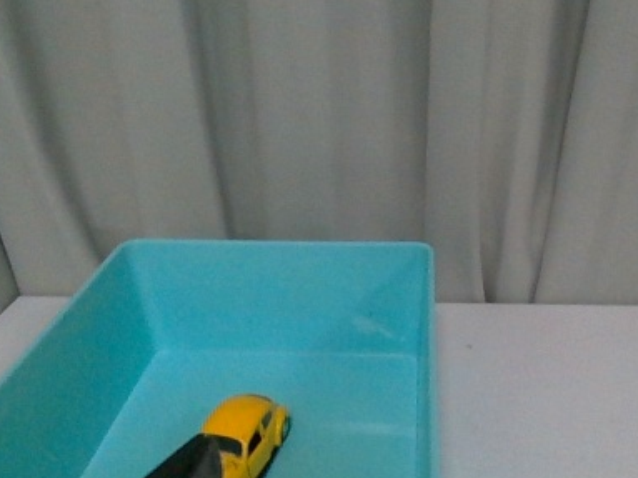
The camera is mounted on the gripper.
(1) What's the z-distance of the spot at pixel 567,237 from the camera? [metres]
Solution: It's roughly 0.536 metres from the lens.
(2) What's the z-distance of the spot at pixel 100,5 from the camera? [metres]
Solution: It's roughly 0.500 metres from the lens.
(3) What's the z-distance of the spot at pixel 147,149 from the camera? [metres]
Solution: It's roughly 0.535 metres from the lens.
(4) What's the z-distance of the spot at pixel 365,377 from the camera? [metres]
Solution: It's roughly 0.499 metres from the lens.
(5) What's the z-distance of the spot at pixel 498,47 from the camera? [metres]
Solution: It's roughly 0.471 metres from the lens.
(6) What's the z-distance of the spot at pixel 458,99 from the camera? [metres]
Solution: It's roughly 0.481 metres from the lens.
